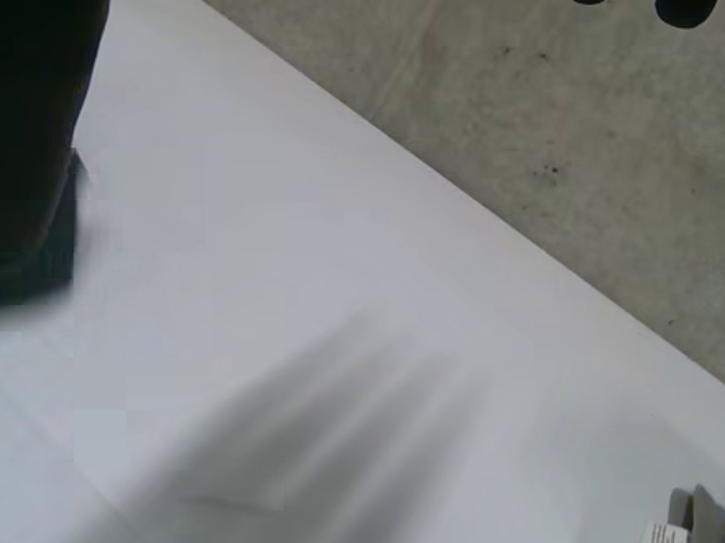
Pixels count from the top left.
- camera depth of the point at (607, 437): 17.9in
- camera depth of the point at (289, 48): 30.4in
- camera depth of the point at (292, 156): 22.3in
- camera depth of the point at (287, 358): 14.1in
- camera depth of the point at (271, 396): 12.9in
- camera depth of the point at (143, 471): 10.3in
